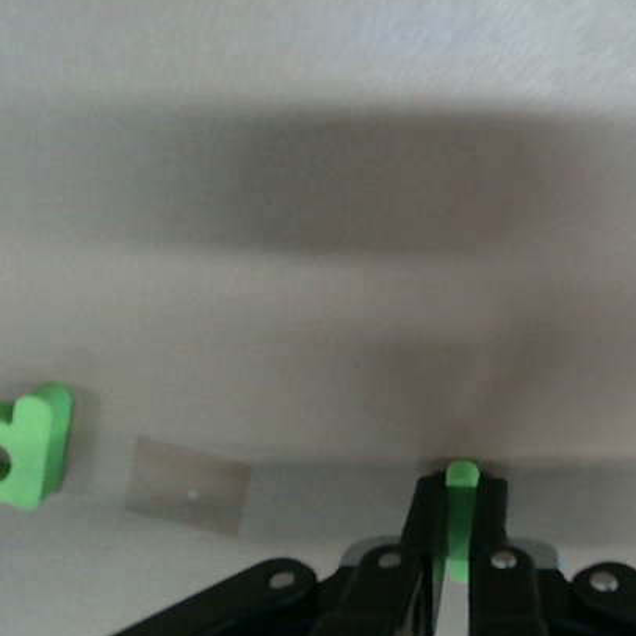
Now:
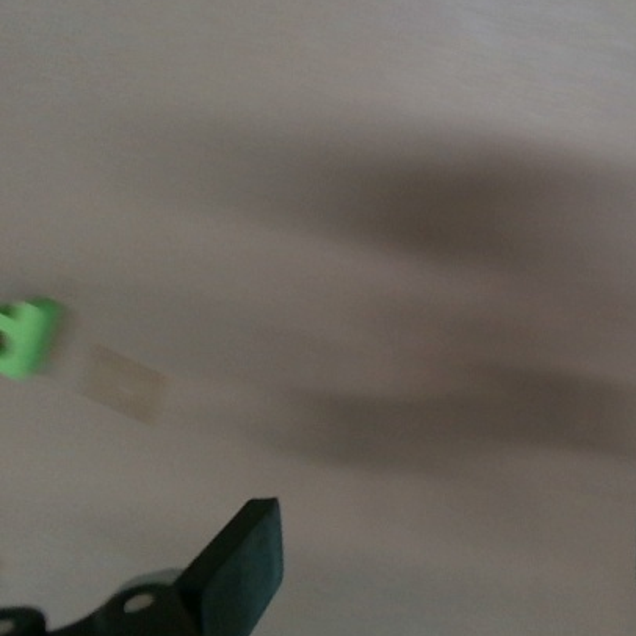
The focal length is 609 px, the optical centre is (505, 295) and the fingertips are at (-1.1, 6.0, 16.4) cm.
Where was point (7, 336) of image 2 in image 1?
[2, 449]
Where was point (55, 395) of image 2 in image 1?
[98, 519]
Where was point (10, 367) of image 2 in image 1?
[11, 491]
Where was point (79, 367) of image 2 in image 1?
[121, 472]
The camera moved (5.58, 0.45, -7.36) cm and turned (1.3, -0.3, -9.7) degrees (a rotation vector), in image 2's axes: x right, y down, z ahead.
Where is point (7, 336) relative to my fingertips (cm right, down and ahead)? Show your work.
Match in image 1: (2, 449)
Lens distortion: small
With the camera's turn undone = (2, 449) rotated by (-1.3, 0.3, 9.7) degrees = (-15, 376)
Shift in y = 376 - 336 = 40 px
Pixels from centre = 376 - 295 = 81 px
Depth = (focal length * move down - pixels from centre * move ahead) / shift = (609 * 0.45 - 81 * (-7.36)) / 40 = (274.05 - (-596.16)) / 40 = 870.21 / 40 = 21.8 cm
Right of the camera: about -18.1 cm
Down from the camera: about 1.5 cm
Offset = (right, down, depth) - fingertips = (-18.1, 1.5, 21.8) - (-1.1, 6.0, 16.4) = (-17.0, -4.5, 5.4) cm
Would closing now pinch that exact spot? no
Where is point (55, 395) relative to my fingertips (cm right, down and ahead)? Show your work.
Match in image 1: (98, 519)
Lens distortion: small
With the camera's turn undone = (98, 519) rotated by (-1.3, 0.3, 9.7) degrees = (66, 462)
Shift in y = 462 - 395 = 67 px
Pixels from centre = 462 - 295 = 167 px
Depth = (focal length * move down - pixels from centre * move ahead) / shift = (609 * 0.45 - 167 * (-7.36)) / 67 = (274.05 - (-1229.12)) / 67 = 1503.17 / 67 = 22.4 cm
Right of the camera: about -16.8 cm
Down from the camera: about 3.7 cm
Offset = (right, down, depth) - fingertips = (-16.8, 3.7, 22.4) - (-1.1, 6.0, 16.4) = (-15.7, -2.3, 6.0) cm
Would closing now pinch that exact spot? no
